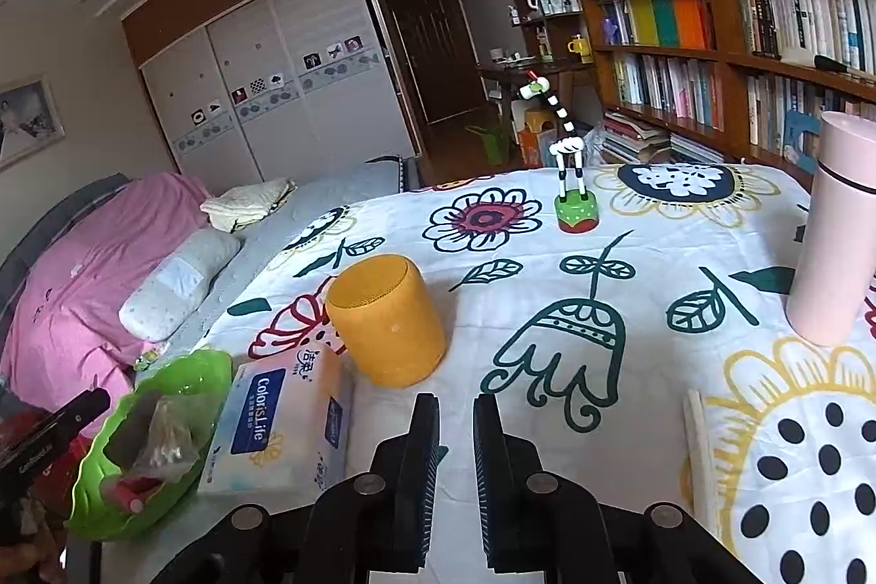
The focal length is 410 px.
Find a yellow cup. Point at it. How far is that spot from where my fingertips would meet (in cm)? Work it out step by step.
Where the fingertips would meet: pixel (463, 411), depth ≈ 12.9 cm
Yellow cup: pixel (387, 321), depth ≈ 25.7 cm
Ahead = object depth − fingertip depth = 25.7 − 12.9 = 12.8 cm
Right of the fingertips ≈ -4.7 cm
Down from the fingertips ≈ -2.3 cm
Straight-line distance = √(ahead² + right² + down²) = √(12.8² + (-4.7)² + (-2.3)²) = 13.8 cm
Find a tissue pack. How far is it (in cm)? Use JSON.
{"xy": [279, 432], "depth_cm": 22.2}
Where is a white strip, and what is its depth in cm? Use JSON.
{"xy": [701, 462], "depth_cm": 18.5}
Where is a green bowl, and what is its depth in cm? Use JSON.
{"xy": [195, 368], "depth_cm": 34.3}
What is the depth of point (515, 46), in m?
3.007
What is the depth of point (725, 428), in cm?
19.6
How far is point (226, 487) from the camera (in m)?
0.198
